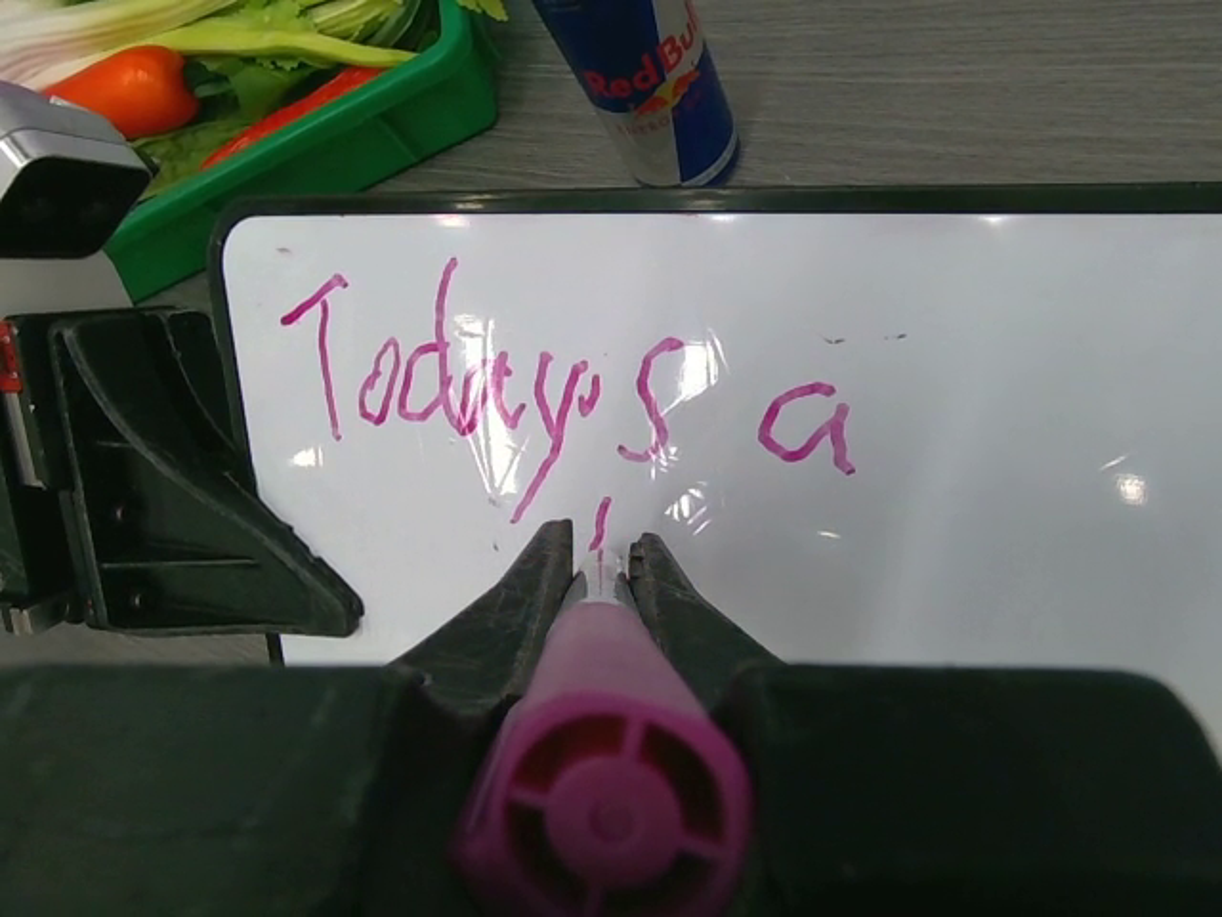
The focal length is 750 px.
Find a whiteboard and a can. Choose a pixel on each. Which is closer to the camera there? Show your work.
Whiteboard: pixel (913, 438), depth ≈ 16.6 cm
Can: pixel (638, 56), depth ≈ 26.9 cm
Depths: 16.6 < 26.9
Closer to the camera: whiteboard
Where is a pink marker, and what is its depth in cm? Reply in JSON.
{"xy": [608, 807], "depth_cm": 5.0}
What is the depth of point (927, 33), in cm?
32.9
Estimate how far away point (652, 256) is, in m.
0.175
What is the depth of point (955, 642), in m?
0.174
